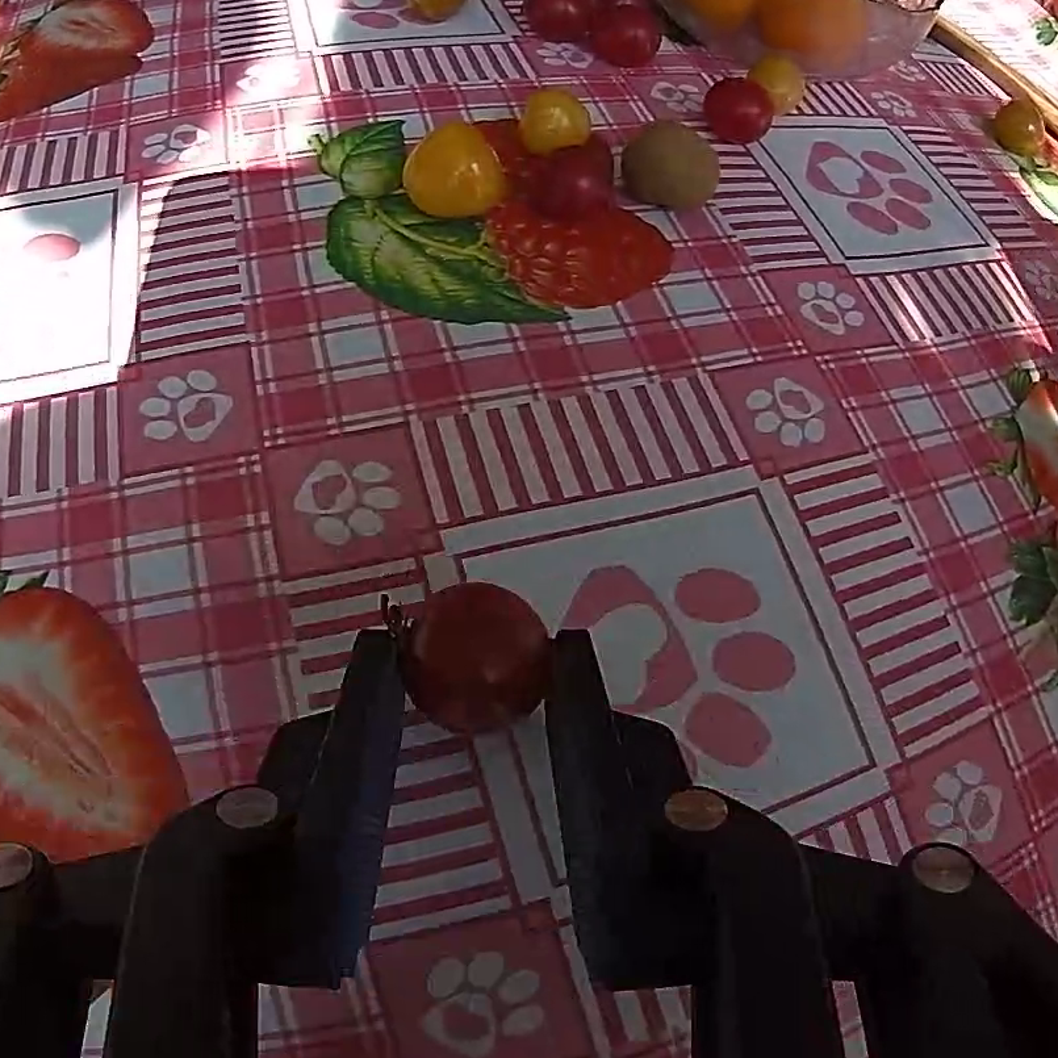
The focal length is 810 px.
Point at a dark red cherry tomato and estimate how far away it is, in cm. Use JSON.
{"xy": [476, 657], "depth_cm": 11.3}
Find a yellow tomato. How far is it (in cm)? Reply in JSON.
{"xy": [456, 170], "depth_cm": 18.4}
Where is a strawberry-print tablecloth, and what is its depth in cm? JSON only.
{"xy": [731, 362], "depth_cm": 17.9}
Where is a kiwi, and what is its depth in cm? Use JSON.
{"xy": [668, 162], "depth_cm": 19.2}
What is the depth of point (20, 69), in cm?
22.9
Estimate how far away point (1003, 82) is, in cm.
28.5
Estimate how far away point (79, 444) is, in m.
0.15
